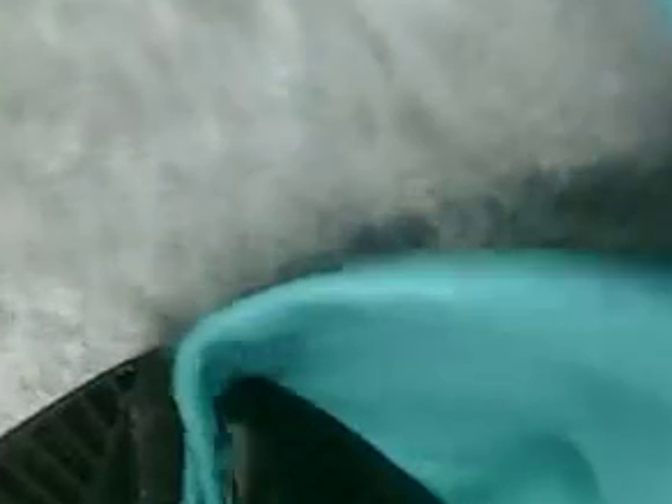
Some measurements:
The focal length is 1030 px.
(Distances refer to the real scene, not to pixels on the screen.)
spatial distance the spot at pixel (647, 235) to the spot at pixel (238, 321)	0.041 m.
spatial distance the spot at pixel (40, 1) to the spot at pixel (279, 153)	0.025 m.
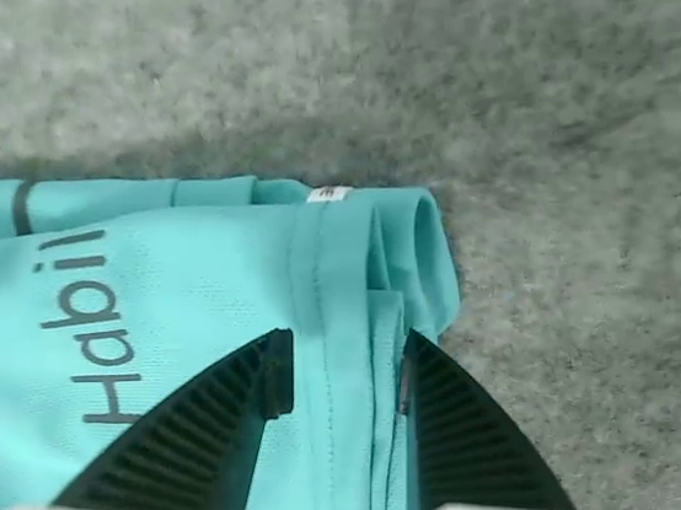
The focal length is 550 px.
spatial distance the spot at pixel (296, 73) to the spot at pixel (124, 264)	0.065 m.
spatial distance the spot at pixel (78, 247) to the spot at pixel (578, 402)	0.154 m.
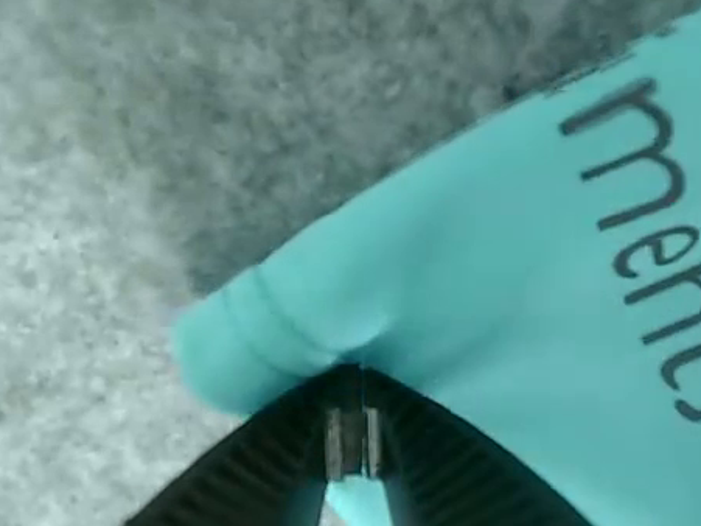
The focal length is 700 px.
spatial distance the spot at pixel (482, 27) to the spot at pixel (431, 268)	0.035 m.
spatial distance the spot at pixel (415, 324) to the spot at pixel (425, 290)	0.006 m.
